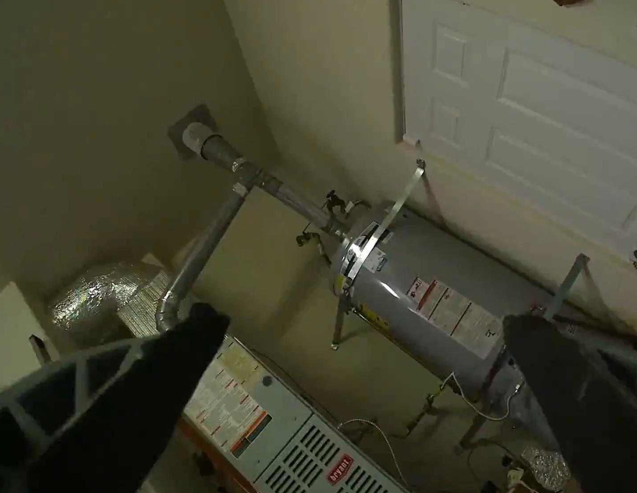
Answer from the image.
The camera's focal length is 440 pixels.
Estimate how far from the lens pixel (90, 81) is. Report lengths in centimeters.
194.6 cm

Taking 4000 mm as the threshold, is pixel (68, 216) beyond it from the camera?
nope

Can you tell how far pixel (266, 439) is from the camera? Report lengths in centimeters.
162.0 cm

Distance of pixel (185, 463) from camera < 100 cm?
nope

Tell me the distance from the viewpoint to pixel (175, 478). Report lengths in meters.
1.825 m

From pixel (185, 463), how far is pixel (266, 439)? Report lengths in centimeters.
69.4 cm

